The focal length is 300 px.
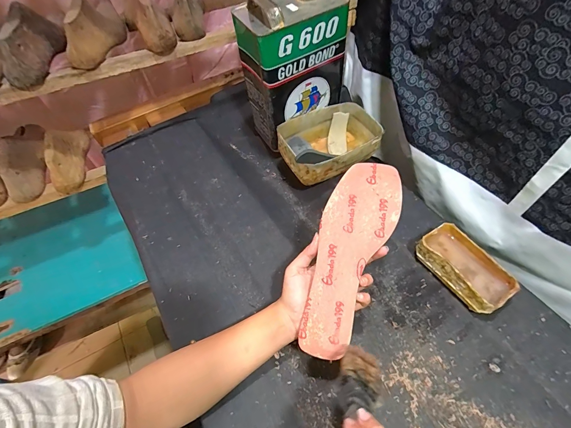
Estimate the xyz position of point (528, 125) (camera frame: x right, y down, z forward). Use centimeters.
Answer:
(39.0, -14.2, 47.7)

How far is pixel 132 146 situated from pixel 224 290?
1.313ft

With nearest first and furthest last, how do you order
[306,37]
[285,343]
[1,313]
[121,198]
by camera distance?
[285,343] → [306,37] → [121,198] → [1,313]

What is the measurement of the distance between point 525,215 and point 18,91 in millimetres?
893

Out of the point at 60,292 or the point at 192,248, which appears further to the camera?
the point at 60,292

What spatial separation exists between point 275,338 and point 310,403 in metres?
0.096

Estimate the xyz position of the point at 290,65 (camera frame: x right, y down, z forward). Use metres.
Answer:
(0.008, -0.238, 0.475)

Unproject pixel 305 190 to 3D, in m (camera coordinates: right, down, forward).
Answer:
(0.040, -0.046, 0.591)

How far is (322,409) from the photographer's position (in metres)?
0.362

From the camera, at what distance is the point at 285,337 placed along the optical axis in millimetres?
353

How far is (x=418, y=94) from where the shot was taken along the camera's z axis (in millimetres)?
621

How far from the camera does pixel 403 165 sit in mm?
820

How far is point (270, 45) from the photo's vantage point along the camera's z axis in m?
0.435

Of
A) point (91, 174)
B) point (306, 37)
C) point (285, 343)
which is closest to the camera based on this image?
point (285, 343)

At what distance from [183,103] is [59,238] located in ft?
1.668

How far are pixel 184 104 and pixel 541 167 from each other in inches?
28.62

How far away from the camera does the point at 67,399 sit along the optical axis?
0.268m

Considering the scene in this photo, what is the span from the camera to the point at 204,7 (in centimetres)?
62.9

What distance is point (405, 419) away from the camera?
1.152ft

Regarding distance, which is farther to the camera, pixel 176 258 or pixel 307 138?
pixel 307 138

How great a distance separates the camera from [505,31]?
44.2 centimetres

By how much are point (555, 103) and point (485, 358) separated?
14.88 inches

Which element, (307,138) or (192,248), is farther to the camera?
(307,138)
